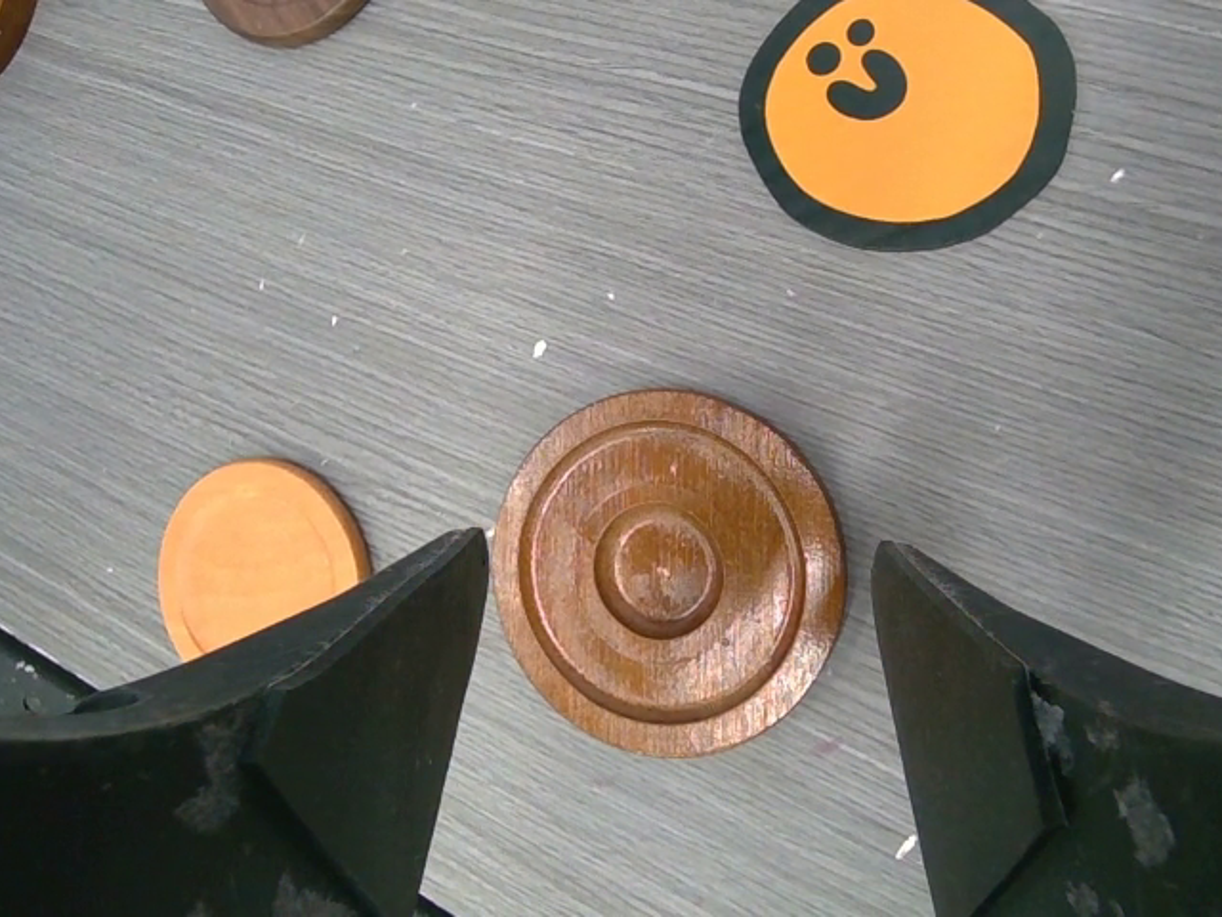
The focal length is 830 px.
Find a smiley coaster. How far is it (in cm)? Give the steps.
Pixel: (905, 94)
Edges: (741, 125), (1070, 125)
Apparent size = 1070 - 741 = 329 px
Actual size ≈ 9.0 cm
Depth = focal length · actual size / apparent size = 830 · 9.0 / 329 = 22.7 cm
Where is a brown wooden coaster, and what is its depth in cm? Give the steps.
Pixel: (669, 568)
Edges: (669, 392), (669, 755)
Apparent size = 755 - 392 = 363 px
Actual size ≈ 10.7 cm
Depth = focal length · actual size / apparent size = 830 · 10.7 / 363 = 24.5 cm
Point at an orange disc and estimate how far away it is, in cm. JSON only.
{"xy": [264, 553], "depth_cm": 29.1}
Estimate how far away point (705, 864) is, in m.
0.25
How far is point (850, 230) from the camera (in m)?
0.24
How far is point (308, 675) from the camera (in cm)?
8.3
